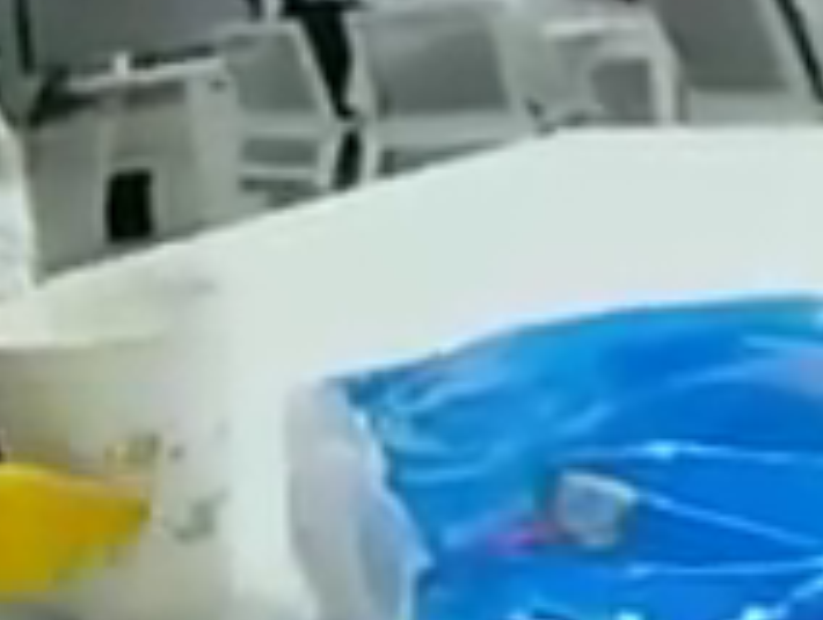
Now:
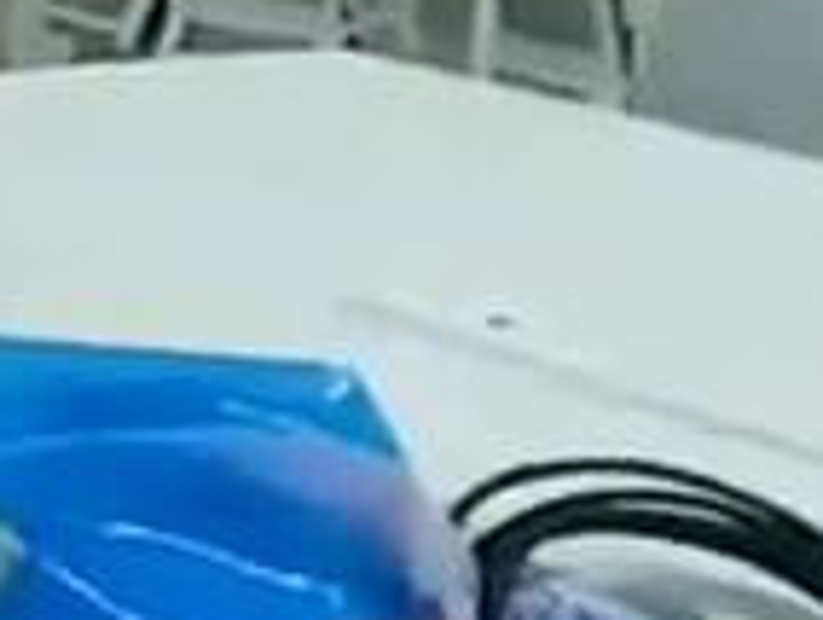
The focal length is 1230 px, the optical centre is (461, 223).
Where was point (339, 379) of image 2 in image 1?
out of view
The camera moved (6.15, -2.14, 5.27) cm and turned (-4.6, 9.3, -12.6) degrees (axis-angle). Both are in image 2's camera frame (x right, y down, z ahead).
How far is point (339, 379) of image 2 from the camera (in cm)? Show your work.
In image 1: out of view, so can't triangulate
Depth by eye ≈ 24.2 cm
